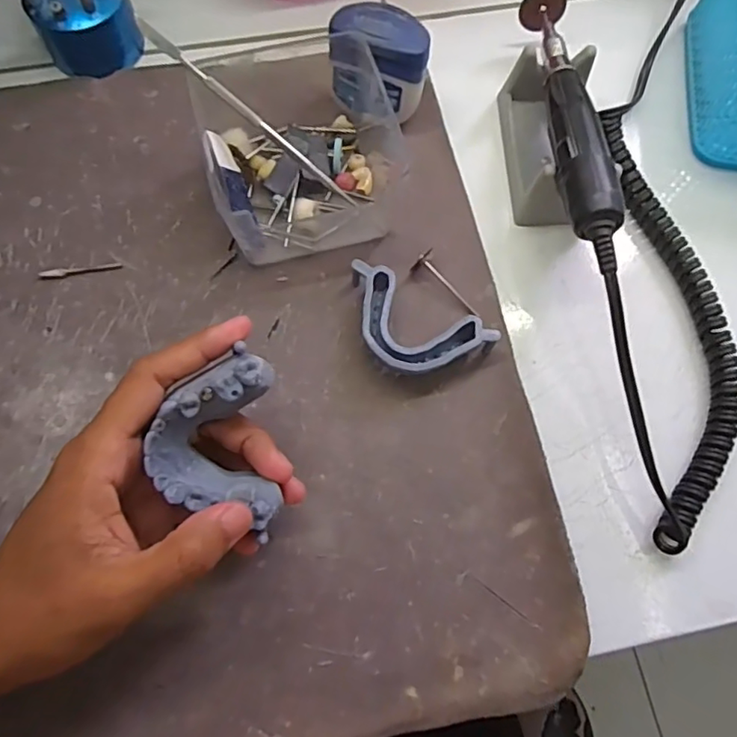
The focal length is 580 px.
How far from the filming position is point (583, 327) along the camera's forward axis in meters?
0.33

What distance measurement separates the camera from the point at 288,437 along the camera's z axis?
295mm

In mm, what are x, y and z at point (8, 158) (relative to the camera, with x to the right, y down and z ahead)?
(-213, -125, 343)

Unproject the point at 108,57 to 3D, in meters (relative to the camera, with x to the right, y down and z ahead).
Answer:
(-0.165, -0.197, 0.368)

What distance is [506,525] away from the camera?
0.928 feet

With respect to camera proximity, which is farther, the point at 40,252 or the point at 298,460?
the point at 40,252

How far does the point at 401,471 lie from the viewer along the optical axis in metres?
0.29

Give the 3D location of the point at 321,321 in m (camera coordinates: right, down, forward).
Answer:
(-0.026, -0.026, 0.319)

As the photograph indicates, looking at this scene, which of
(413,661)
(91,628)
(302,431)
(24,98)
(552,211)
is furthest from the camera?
(24,98)

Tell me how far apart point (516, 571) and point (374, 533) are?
0.07 meters

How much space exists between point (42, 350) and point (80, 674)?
0.524 feet

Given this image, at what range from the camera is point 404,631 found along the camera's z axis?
0.27 m

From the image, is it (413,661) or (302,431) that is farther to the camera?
(302,431)

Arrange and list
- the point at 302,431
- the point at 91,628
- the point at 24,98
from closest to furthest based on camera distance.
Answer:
the point at 91,628
the point at 302,431
the point at 24,98

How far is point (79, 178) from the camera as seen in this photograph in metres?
0.34

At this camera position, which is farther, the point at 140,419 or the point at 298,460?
the point at 298,460

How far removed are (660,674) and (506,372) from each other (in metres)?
0.95

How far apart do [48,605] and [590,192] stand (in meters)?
0.29

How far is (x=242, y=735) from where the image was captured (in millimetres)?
252

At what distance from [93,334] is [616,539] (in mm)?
291

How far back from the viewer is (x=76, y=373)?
0.30 meters

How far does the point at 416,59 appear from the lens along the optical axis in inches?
12.39

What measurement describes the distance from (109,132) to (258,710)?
1.080 ft
